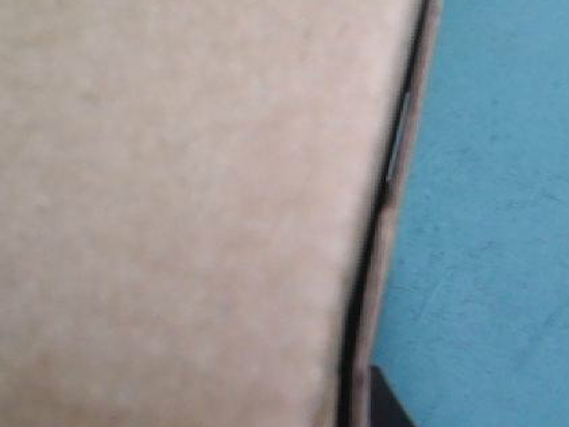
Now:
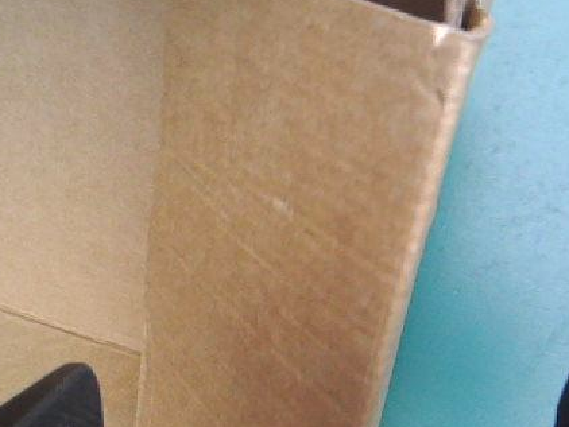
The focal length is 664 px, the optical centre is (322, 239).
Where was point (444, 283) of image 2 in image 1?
[439, 262]
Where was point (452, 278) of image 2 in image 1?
[448, 257]
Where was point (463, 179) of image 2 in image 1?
[461, 164]
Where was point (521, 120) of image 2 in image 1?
[517, 114]
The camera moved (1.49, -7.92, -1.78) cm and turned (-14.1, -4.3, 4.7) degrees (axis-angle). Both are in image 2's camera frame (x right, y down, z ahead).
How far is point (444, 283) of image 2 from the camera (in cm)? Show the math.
In image 1: (439, 262)
Lens distortion: small
Without the rotation = (439, 262) rotated by (14.1, 4.3, -4.7) degrees = (490, 83)
Parallax in y = 83 − 283 = -200 px
Pixels from centre = 83 − 239 = -156 px
Depth = (focal length × move down − pixels from centre × move ahead) / parallax = (664 × (-7.92) − (-156) × (-1.78)) / (-200) = (-5258.88 − 277.68) / (-200) = -5536.56 / (-200) = 27.7 cm
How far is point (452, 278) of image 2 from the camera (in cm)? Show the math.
In image 1: (448, 257)
Lens distortion: small
Without the rotation = (448, 257) rotated by (14.1, 4.3, -4.7) degrees = (499, 77)
Parallax in y = 77 − 278 = -201 px
Pixels from centre = 77 − 239 = -162 px
Depth = (focal length × move down − pixels from centre × move ahead) / parallax = (664 × (-7.92) − (-162) × (-1.78)) / (-201) = (-5258.88 − 288.36) / (-201) = -5547.24 / (-201) = 27.6 cm
